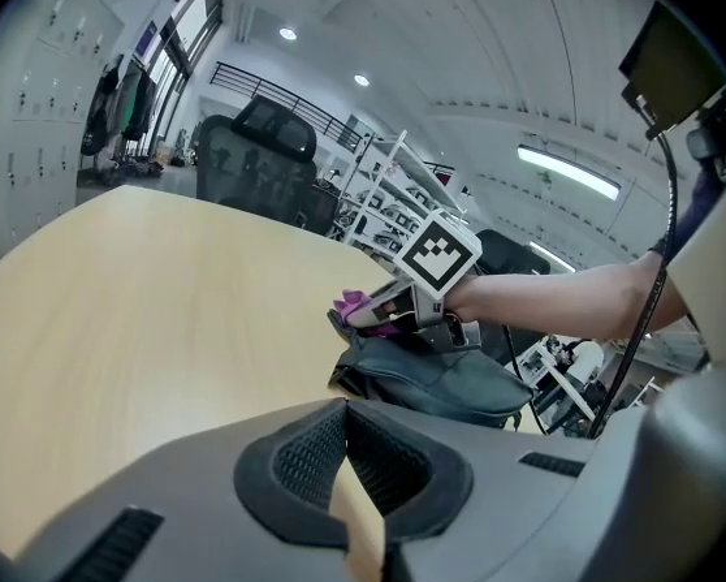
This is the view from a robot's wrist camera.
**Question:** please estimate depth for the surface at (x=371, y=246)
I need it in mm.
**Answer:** 2700 millimeters

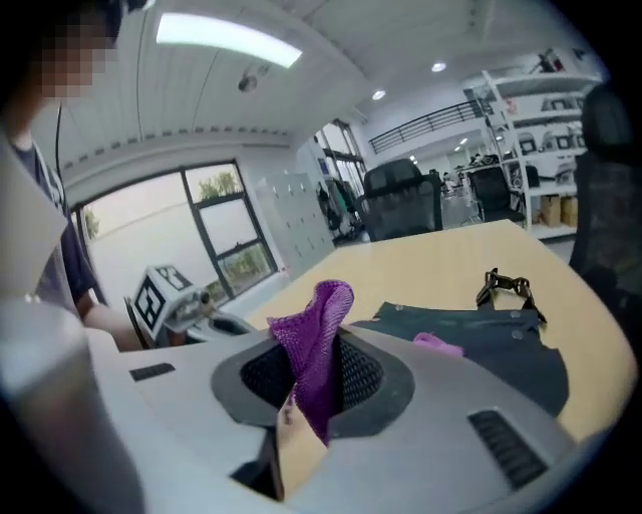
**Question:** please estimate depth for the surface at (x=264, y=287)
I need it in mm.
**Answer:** 2377 millimeters

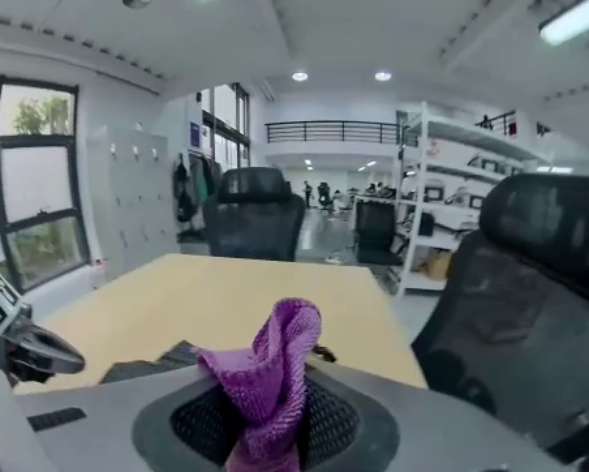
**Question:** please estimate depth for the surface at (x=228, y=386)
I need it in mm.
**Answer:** 60 millimeters

